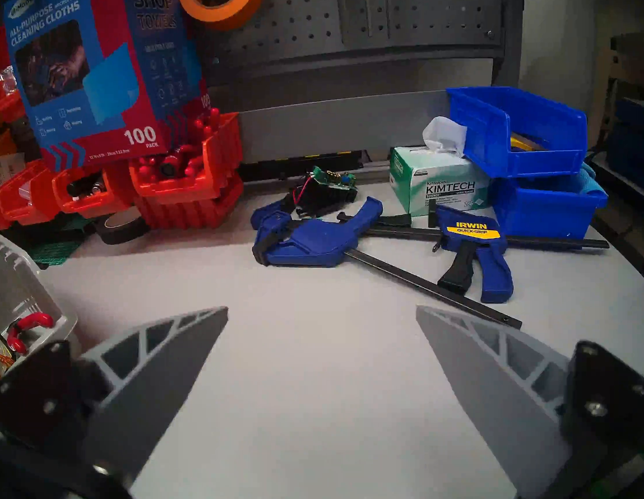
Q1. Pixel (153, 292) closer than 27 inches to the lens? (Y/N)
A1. Y

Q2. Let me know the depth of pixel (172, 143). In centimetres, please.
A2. 30.8

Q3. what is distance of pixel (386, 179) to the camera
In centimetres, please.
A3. 52.1

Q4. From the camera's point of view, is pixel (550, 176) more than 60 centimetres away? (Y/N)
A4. N

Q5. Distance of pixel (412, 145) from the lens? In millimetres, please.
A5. 439

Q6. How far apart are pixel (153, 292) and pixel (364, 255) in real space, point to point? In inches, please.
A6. 10.4

